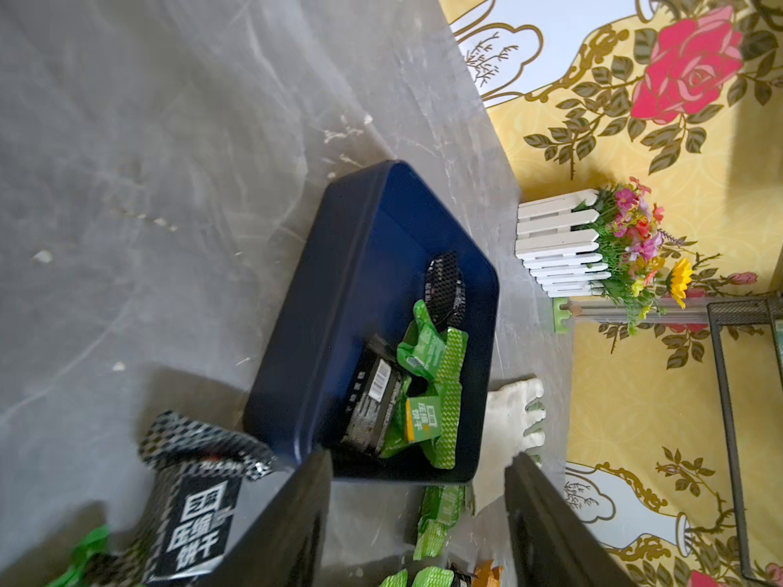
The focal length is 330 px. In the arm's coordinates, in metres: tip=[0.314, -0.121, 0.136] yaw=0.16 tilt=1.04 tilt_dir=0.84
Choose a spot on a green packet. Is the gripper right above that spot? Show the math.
Green packet: at (421, 349)
Going straight down, the gripper lands at: (215, 402)
Offset right in the image ≈ 0.157 m
Offset up in the image ≈ 0.017 m
Image right, in the arm's axes = (cos(yaw), sin(yaw)) = (cos(0.16), sin(0.16)) = (0.987, 0.159)
Image up, in the arm's axes = (-sin(yaw), cos(yaw)) = (-0.159, 0.987)
Move = offset right × image right + offset up × image up = 0.157 × (0.987, 0.159) + 0.017 × (-0.159, 0.987) = (0.152, 0.042) m
Goal = tip + move = (0.314, -0.121) + (0.152, 0.042) = (0.466, -0.079) m
Distance to move = √(0.152² + 0.042²) = 0.158 m
Lined up (within 0.02 m)? 0.158 ≥ 0.02, so no
